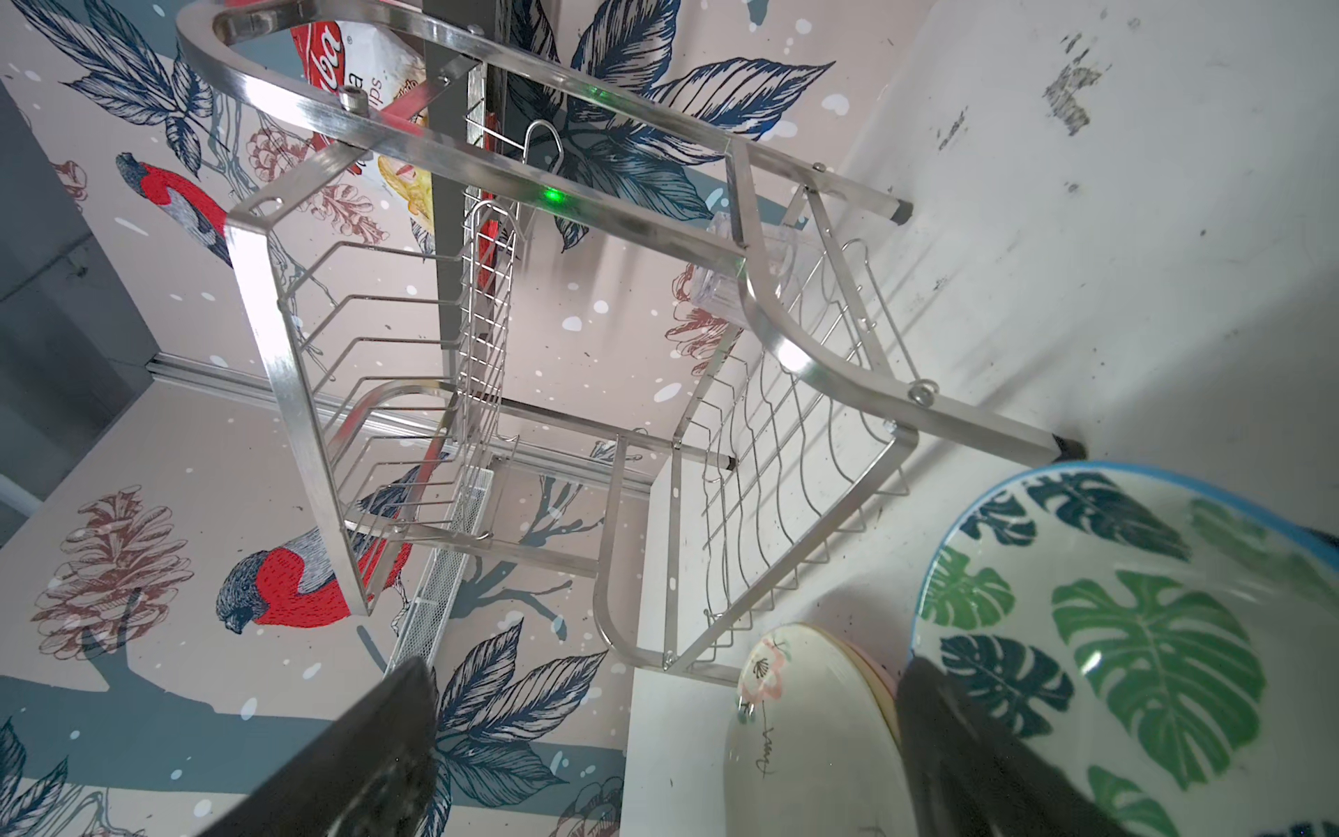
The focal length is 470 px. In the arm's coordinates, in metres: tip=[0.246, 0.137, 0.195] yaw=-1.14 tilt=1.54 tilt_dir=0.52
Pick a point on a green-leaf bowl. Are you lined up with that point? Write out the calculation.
Green-leaf bowl: at (1128, 652)
Going straight down, the gripper lands at: (1164, 788)
Gap right in the picture ≈ 0.017 m, after correcting for the viewing angle (in raw pixels, the point is left of the landing spot)
Gap up in the picture ≈ 0.024 m
Picture right, in the arm's axes = (cos(yaw), sin(yaw)) = (cos(-1.14), sin(-1.14)) = (0.418, -0.909)
Picture up, in the arm's axes = (-sin(yaw), cos(yaw)) = (0.909, 0.418)
Move = gap right × picture right + gap up × picture up = 0.017 × (0.418, -0.909) + 0.024 × (0.909, 0.418) = (0.029, -0.005) m
Target = tip + move = (0.246, 0.137) + (0.029, -0.005) = (0.275, 0.132) m
Distance to move = √(0.029² + (-0.005)²) = 0.029 m
Lined up (within 0.02 m)? 0.029 ≥ 0.02, so no
